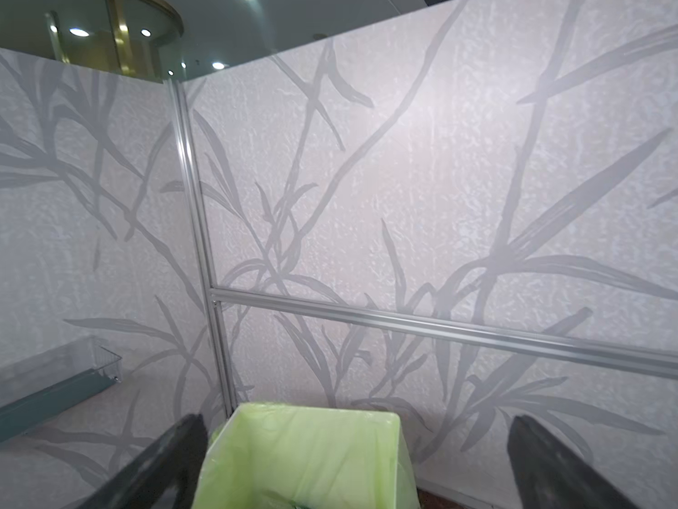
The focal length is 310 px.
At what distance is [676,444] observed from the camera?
490mm

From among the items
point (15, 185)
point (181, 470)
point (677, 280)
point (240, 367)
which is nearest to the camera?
point (181, 470)

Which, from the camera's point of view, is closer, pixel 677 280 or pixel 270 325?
pixel 677 280

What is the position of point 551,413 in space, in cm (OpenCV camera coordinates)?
(41.2, 28.7, 57.8)

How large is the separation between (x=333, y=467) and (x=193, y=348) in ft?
1.92

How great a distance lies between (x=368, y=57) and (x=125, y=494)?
65.6cm

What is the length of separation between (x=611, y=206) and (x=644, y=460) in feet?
1.40

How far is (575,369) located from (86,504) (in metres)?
0.69

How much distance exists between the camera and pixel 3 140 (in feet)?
1.93

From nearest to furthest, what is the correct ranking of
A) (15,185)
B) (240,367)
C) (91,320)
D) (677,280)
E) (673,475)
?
(677,280), (673,475), (15,185), (91,320), (240,367)

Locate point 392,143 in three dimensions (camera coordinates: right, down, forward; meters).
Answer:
(0.107, -0.205, 0.604)

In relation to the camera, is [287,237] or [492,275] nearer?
[492,275]

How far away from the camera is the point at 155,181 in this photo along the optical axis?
817 millimetres

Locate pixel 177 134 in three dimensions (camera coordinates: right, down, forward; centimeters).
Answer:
(-43.1, -30.4, 84.9)

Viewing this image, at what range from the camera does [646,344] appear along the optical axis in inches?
18.89

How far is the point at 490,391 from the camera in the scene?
2.059 feet

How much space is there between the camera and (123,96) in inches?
29.32

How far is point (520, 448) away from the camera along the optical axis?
86 millimetres

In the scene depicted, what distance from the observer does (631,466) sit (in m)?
0.53

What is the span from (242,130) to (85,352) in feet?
1.93

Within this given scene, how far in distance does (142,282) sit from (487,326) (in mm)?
818

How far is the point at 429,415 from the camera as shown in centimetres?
71.0

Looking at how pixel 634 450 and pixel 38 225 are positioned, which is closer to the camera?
pixel 634 450
